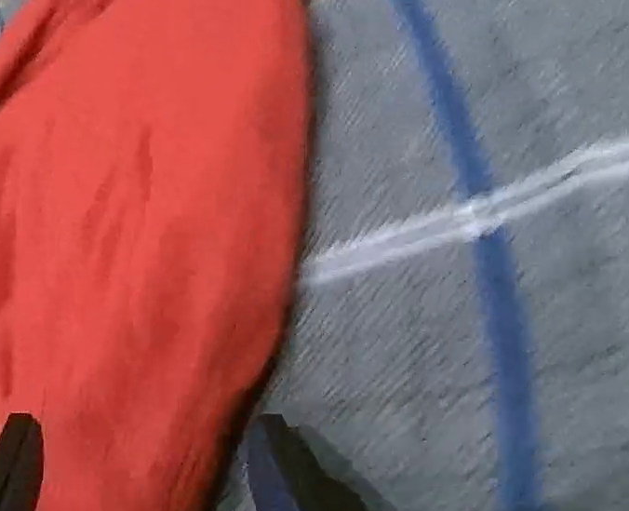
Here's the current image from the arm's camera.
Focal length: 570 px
From this vantage point, how far off is the point at (12,457)? 88 millimetres
Hey, which is nearer the camera, the point at (385,208) or the point at (292,41)? The point at (385,208)
Estimate depth: the point at (166,459). 131 millimetres
the depth at the point at (13,258)? 243 millimetres
What's the distance from my viewpoint to the point at (422,407)? 115 millimetres
What's the camera's distance to the point at (302,477)? 94 millimetres
how far apart the point at (12,457) and the point at (422,407) 81 millimetres
Kindly provide the distance between the point at (385,208) and the point at (13,258). 187 millimetres
